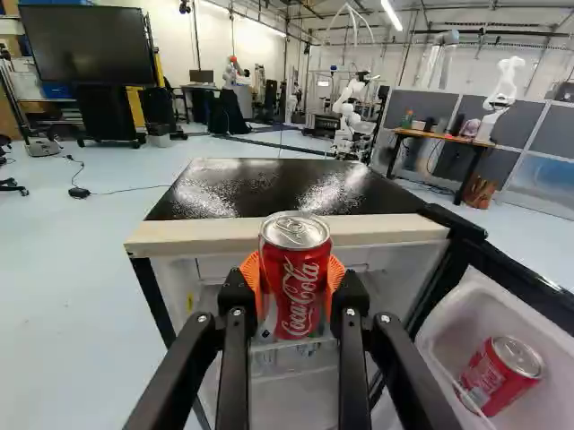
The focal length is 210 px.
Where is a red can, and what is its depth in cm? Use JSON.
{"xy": [505, 367], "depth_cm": 22.5}
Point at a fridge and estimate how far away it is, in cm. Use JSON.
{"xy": [429, 268], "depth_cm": 35.9}
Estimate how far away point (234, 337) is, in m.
0.111
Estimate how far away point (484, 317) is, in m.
0.282
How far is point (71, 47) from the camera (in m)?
2.703
